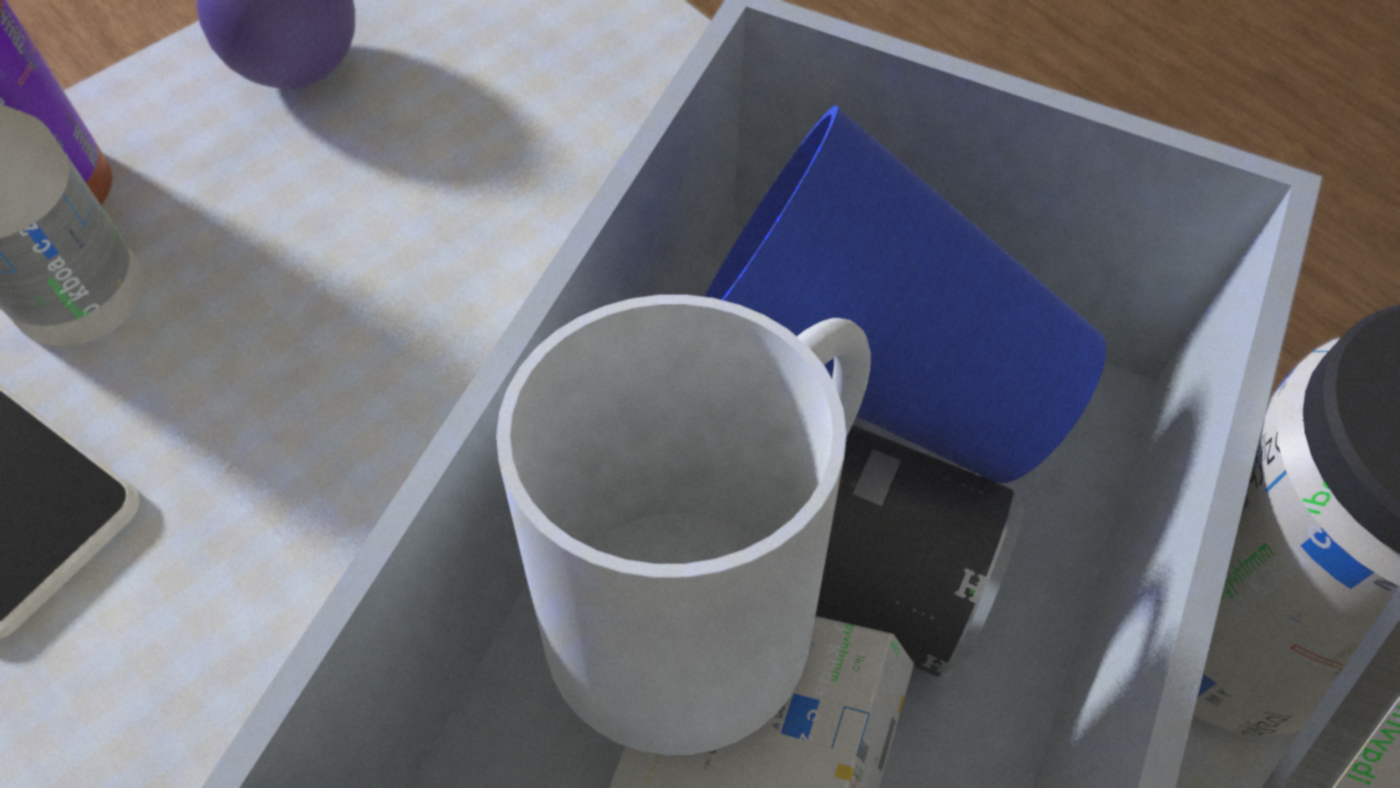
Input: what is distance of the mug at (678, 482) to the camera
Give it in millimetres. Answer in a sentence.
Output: Measured from the camera, the mug at (678, 482) is 340 millimeters away.
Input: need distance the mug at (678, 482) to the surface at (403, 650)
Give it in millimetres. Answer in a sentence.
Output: The distance separating the mug at (678, 482) and the surface at (403, 650) is roughly 92 millimeters.
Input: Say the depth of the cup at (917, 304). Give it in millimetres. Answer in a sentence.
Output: The distance from the camera to the cup at (917, 304) is 325 millimeters.
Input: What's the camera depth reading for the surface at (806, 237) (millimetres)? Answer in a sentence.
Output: The range from the camera to the surface at (806, 237) is 316 millimeters.
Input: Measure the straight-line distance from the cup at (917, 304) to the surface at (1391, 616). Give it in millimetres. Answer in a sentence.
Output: The real-world distance between the cup at (917, 304) and the surface at (1391, 616) is approximately 140 millimeters.
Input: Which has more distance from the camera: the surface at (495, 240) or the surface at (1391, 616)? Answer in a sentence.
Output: From the camera's viewpoint, the farther of the surface at (1391, 616) and the surface at (495, 240) is the surface at (495, 240).
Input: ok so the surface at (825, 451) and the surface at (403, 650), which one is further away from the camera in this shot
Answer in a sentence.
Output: Between the surface at (825, 451) and the surface at (403, 650), the one lying at greater depth is the surface at (403, 650).
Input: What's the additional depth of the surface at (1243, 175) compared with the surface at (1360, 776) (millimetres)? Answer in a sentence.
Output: Along the optical axis, the surface at (1243, 175) is offset behind the surface at (1360, 776) by 100 millimeters.
